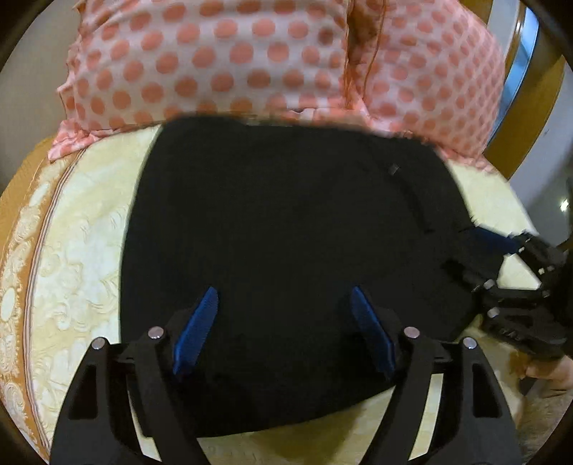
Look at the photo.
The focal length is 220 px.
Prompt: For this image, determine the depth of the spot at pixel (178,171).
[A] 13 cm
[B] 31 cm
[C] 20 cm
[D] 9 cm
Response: [A] 13 cm

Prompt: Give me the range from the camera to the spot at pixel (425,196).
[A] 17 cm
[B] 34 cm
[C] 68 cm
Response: [A] 17 cm

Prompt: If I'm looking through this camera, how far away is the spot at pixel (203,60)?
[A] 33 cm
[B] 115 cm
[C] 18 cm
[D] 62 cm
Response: [C] 18 cm

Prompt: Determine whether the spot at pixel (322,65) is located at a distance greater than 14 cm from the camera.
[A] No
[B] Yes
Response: [B] Yes

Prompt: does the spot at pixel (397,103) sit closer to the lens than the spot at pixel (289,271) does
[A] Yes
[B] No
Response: [B] No

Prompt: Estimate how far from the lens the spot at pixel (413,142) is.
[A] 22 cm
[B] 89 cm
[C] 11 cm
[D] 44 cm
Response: [A] 22 cm

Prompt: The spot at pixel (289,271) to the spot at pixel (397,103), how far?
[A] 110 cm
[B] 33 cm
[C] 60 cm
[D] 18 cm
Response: [B] 33 cm

